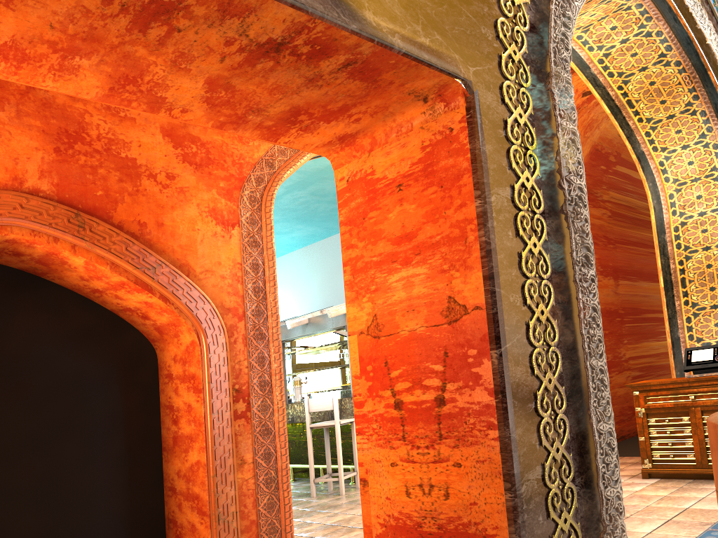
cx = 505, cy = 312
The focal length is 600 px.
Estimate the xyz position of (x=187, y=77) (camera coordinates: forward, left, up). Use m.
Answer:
(2.49, 1.33, 0.98)

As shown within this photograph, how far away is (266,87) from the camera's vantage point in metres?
2.65

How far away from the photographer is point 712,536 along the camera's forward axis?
426 cm

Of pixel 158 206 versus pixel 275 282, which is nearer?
pixel 158 206

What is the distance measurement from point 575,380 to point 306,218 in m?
8.61

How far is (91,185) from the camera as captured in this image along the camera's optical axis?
439 centimetres

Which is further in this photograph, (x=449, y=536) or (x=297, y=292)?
(x=297, y=292)

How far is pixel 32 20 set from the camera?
2033mm

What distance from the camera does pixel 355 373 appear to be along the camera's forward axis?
338cm

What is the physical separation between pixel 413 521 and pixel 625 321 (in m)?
7.89

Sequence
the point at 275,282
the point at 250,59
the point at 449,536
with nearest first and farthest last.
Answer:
the point at 250,59
the point at 449,536
the point at 275,282

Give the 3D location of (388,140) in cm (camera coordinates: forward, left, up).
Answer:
(320, 63, 92)

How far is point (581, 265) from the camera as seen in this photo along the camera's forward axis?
3196mm

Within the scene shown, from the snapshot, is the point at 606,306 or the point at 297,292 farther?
the point at 297,292

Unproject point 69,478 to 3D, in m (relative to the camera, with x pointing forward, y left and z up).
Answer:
(4.70, 3.39, -1.31)

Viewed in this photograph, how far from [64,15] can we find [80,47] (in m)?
0.20

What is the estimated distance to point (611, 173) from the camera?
34.7 ft

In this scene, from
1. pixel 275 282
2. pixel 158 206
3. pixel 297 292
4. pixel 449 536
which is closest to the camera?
pixel 449 536

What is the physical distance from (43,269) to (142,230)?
79 cm

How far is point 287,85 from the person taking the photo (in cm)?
266

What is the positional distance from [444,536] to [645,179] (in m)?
5.12

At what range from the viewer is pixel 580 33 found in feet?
18.2

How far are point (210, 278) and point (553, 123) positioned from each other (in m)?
3.25
